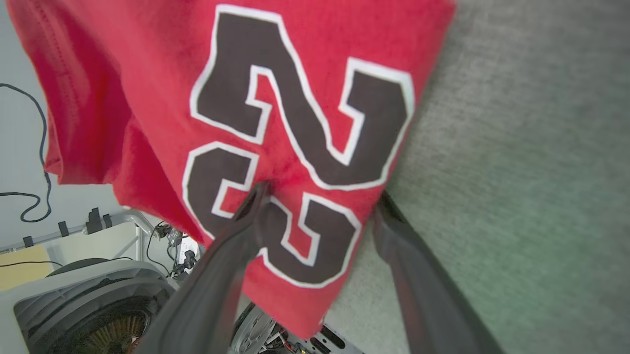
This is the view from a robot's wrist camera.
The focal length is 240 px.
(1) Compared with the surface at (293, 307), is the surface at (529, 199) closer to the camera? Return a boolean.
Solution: true
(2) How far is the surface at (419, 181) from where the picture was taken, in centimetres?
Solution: 8.1
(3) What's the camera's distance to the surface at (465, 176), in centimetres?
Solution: 7.3
